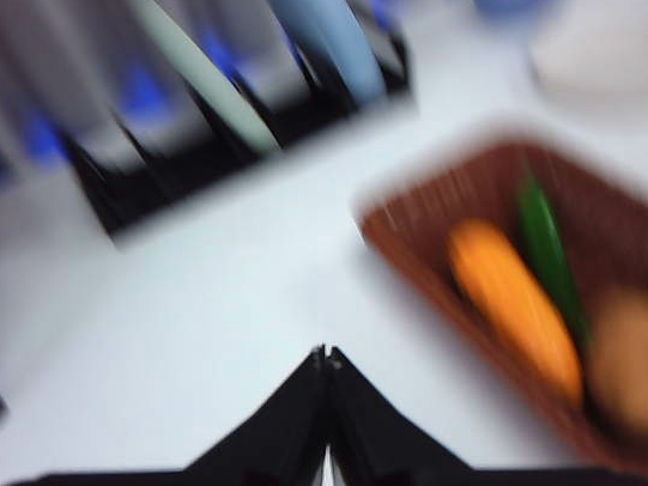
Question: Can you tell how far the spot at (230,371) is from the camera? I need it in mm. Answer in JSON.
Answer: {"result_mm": 450}

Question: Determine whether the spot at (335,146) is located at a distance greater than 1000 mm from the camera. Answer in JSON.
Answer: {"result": false}

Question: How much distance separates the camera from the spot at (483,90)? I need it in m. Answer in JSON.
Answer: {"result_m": 0.716}

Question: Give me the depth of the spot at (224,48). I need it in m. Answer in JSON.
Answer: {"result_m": 0.789}

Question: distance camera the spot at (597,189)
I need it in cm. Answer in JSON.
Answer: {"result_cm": 44.1}

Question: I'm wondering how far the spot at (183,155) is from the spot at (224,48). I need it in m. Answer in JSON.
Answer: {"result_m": 0.206}

